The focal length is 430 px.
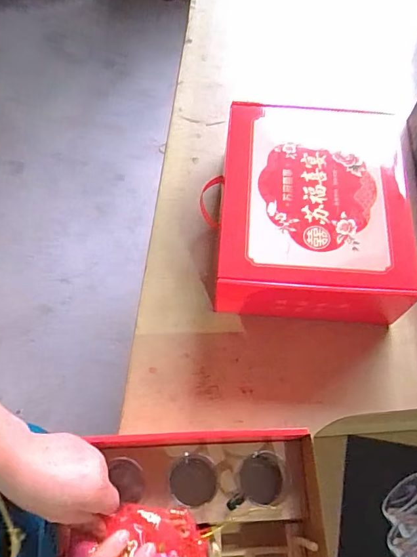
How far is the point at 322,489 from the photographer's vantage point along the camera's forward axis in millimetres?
485

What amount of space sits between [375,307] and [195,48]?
68.6 cm

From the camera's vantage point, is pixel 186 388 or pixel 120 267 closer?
pixel 186 388

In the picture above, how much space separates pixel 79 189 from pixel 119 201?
0.529ft

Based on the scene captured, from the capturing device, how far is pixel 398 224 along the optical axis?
626 millimetres

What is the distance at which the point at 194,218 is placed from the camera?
0.74m

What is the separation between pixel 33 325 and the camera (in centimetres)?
138.4

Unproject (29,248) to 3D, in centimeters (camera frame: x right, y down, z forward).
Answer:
(-61.9, -10.3, 150.8)

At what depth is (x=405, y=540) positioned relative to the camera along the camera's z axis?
0.43 metres

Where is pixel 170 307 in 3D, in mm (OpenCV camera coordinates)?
(-60, 46, 687)

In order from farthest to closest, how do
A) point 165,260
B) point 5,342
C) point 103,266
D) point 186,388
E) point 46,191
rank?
point 46,191
point 103,266
point 5,342
point 165,260
point 186,388

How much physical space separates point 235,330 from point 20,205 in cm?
125.4

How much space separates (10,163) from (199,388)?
4.923 ft

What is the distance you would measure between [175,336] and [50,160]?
1.30 metres

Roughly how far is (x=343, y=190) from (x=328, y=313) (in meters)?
0.18

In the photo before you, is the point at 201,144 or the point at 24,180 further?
the point at 24,180

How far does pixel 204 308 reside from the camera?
0.69 metres

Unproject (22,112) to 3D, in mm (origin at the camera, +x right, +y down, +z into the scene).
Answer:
(-754, -673, 1792)

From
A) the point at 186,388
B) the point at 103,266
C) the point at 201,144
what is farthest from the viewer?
the point at 103,266

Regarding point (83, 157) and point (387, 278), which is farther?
point (83, 157)

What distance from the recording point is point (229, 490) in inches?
20.41

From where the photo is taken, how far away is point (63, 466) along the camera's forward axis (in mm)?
414

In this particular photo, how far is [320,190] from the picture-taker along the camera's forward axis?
0.65 metres
